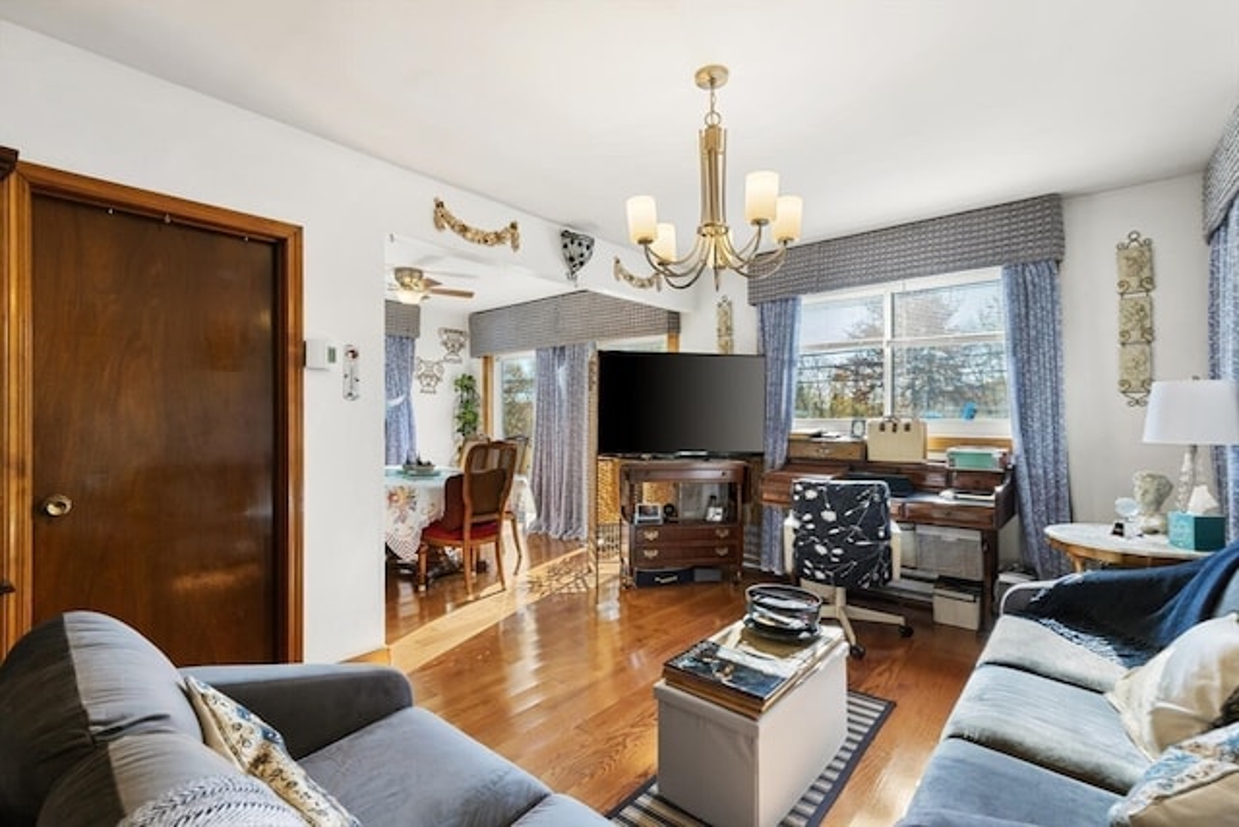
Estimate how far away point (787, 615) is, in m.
2.059
